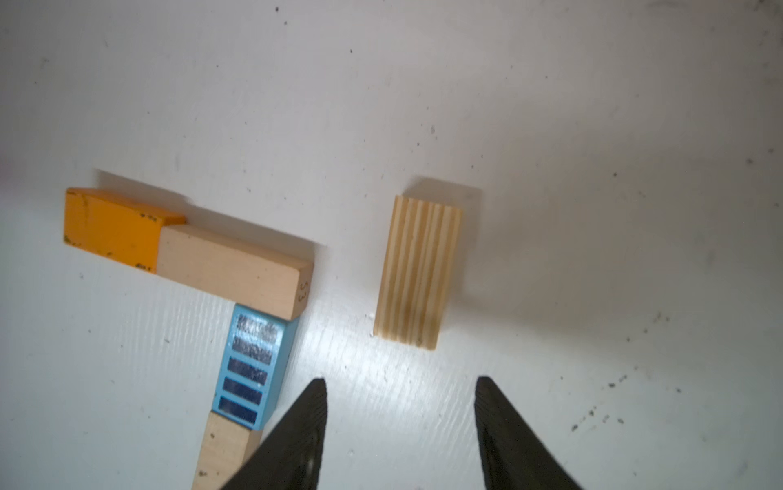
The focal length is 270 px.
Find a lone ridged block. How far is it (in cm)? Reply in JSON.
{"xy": [417, 272], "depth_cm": 12.7}
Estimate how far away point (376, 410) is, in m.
0.151
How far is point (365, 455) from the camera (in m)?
0.154
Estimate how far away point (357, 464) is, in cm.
15.6
